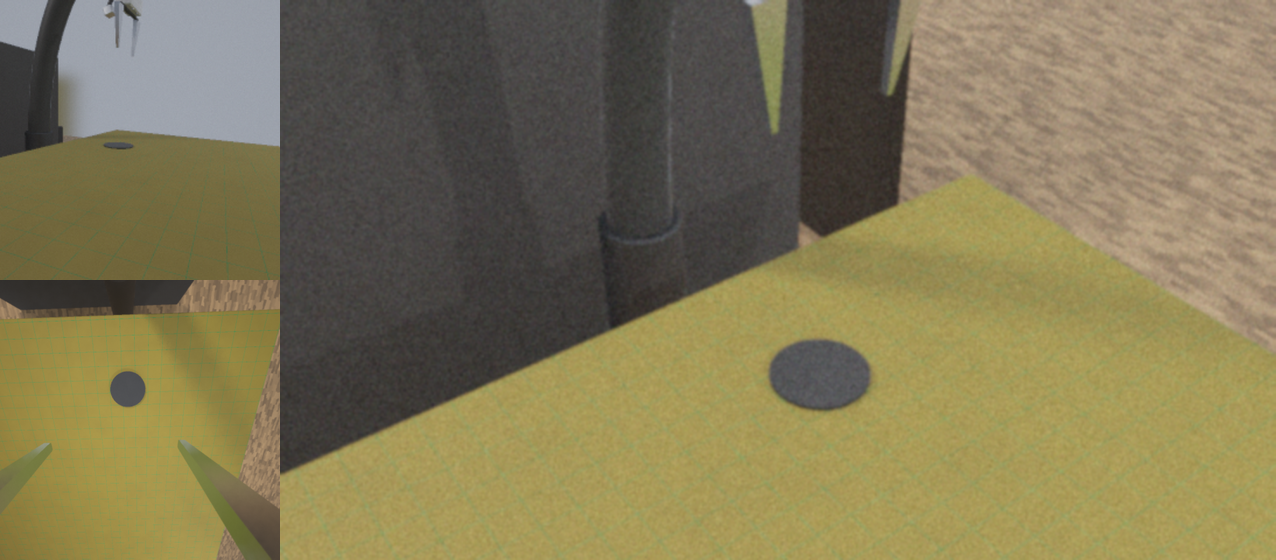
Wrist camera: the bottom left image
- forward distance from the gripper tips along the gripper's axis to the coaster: 28cm
